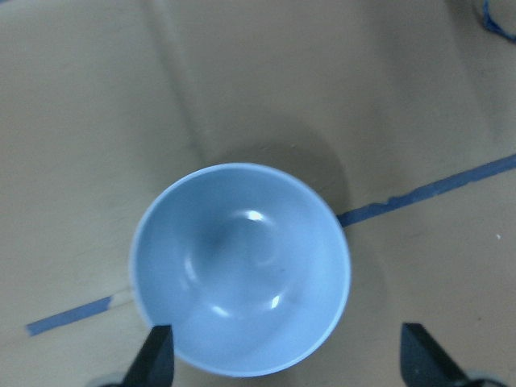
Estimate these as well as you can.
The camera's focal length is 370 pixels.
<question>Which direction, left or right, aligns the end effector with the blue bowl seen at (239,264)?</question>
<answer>left</answer>
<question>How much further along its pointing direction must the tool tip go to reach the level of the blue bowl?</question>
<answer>4.6 inches</answer>
